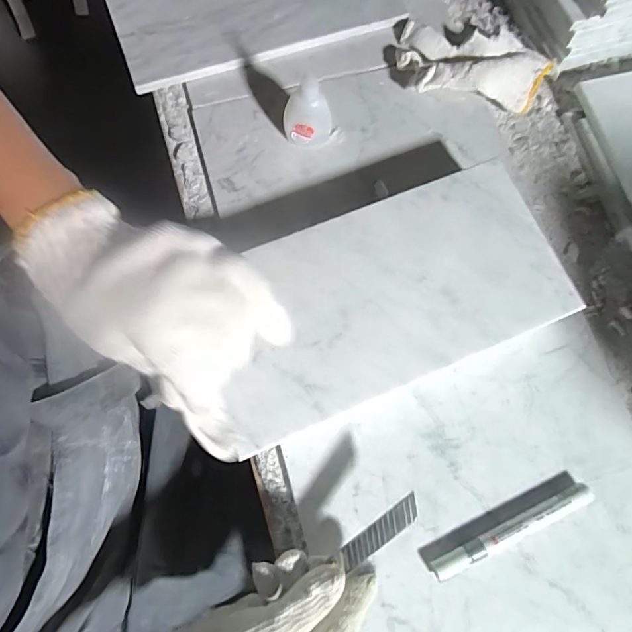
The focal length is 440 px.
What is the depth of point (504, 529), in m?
0.35
